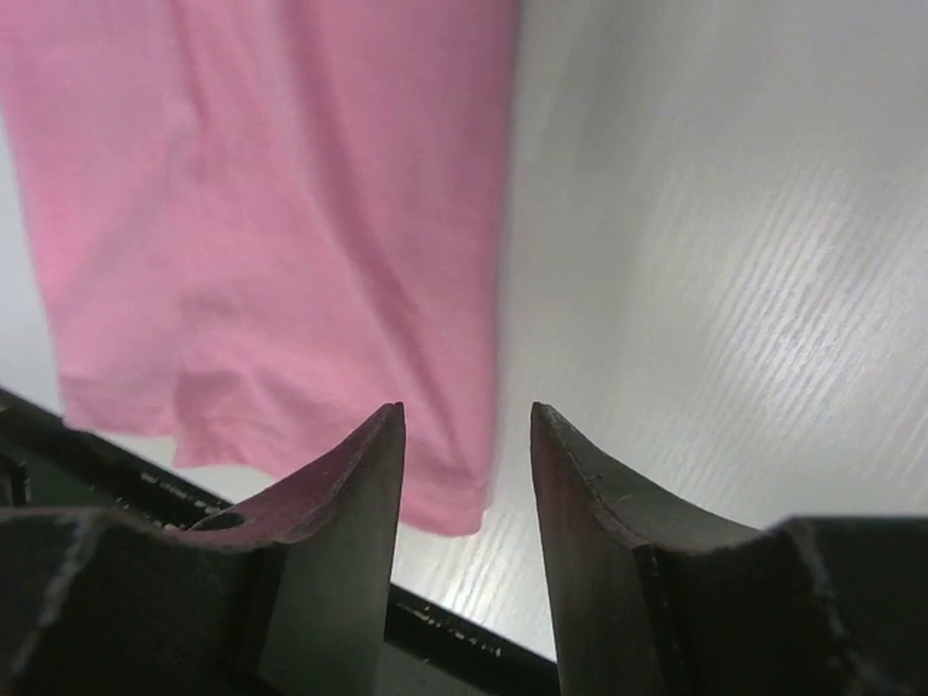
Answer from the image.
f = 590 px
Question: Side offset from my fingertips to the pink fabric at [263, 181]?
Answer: 7.4 centimeters to the left

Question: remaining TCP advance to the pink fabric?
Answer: 10.5 centimeters

